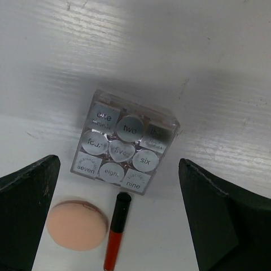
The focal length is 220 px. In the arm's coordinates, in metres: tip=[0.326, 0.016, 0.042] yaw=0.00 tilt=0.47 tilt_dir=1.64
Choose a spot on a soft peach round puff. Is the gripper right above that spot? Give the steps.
Soft peach round puff: pixel (76, 223)
Spot straight below the gripper: (119, 148)
Error right in the picture ≈ -0.042 m
Error up in the picture ≈ -0.087 m
Picture right, in the arm's axes = (cos(yaw), sin(yaw)) = (cos(0.00), sin(0.00)) = (1.000, 0.000)
Picture up, in the arm's axes = (-sin(yaw), cos(yaw)) = (0.000, 1.000)
Move = error right × picture right + error up × picture up = -0.042 × (1.000, 0.000) + (-0.087) × (0.000, 1.000) = (-0.042, -0.087) m
Goal = tip + move = (0.326, 0.016) + (-0.042, -0.087) = (0.284, -0.071) m
Distance to move = √((-0.042)² + (-0.087)²) = 0.097 m
Lined up (within 0.02 m)? 0.097 ≥ 0.02, so no
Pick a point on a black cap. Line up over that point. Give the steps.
Black cap: pixel (121, 211)
Spot straight below the gripper: (119, 148)
Error right in the picture ≈ 0.001 m
Error up in the picture ≈ -0.066 m
Picture right, in the arm's axes = (cos(yaw), sin(yaw)) = (cos(0.00), sin(0.00)) = (1.000, 0.000)
Picture up, in the arm's axes = (-sin(yaw), cos(yaw)) = (0.000, 1.000)
Move = error right × picture right + error up × picture up = 0.001 × (1.000, 0.000) + (-0.066) × (0.000, 1.000) = (0.001, -0.066) m
Goal = tip + move = (0.326, 0.016) + (0.001, -0.066) = (0.327, -0.050) m
Distance to move = √(0.001² + (-0.066)²) = 0.066 m
Lined up to begin with (within 0.02 m)? 0.066 ≥ 0.02, so no
